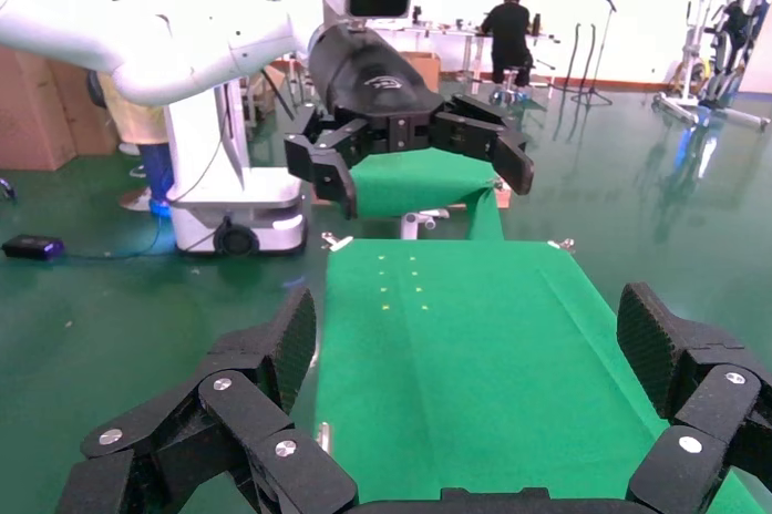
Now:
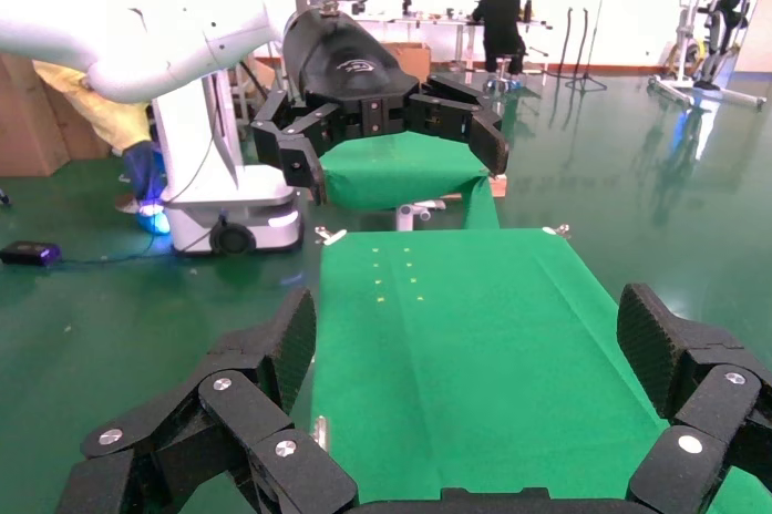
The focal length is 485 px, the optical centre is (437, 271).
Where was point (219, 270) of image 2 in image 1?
[222, 271]
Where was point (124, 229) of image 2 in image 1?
[129, 227]
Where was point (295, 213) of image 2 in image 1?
[299, 216]
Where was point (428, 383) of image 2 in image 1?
[430, 392]
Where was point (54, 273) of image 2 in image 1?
[57, 267]
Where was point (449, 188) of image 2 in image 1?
[455, 198]
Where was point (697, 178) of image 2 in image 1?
[698, 196]
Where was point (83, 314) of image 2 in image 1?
[85, 309]
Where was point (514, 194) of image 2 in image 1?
[516, 205]
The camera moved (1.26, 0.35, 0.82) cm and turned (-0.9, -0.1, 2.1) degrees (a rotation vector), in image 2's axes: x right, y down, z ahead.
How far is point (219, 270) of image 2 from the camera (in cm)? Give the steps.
Same point in image 1: (222, 271)
Lens distortion: small
Corrected for the turn = (222, 271) rotated by (0.9, 0.1, -2.1) degrees = (223, 271)
Parallax in x = 223 - 219 = 4 px, too small to triangulate
Depth by eye ≈ 188.0 cm
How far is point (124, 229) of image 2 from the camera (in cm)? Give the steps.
Same point in image 1: (129, 227)
Lens distortion: small
Corrected for the turn = (129, 227) rotated by (0.9, 0.1, -2.1) degrees = (128, 231)
Parallax in x = 128 - 124 = 4 px, too small to triangulate
Depth by eye ≈ 213.6 cm
